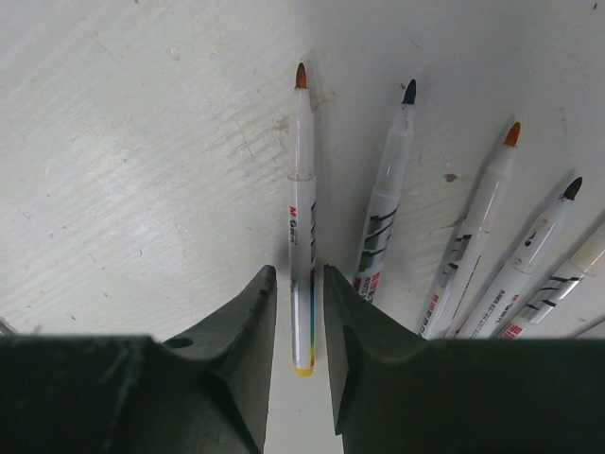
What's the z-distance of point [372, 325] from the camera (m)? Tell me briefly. Point [372, 325] appears at a camera distance of 0.086m.
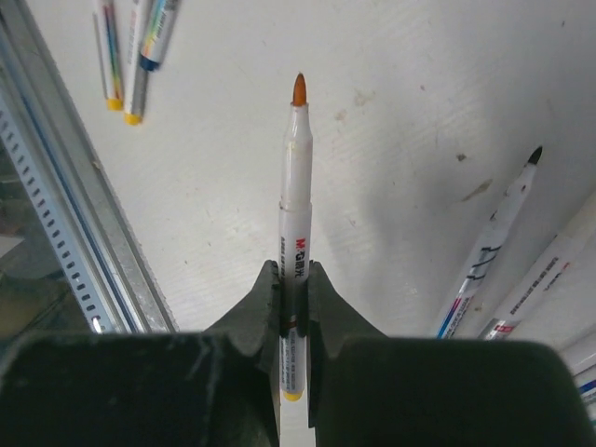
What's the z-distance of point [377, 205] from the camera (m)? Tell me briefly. Point [377, 205] appears at a camera distance of 0.183m.
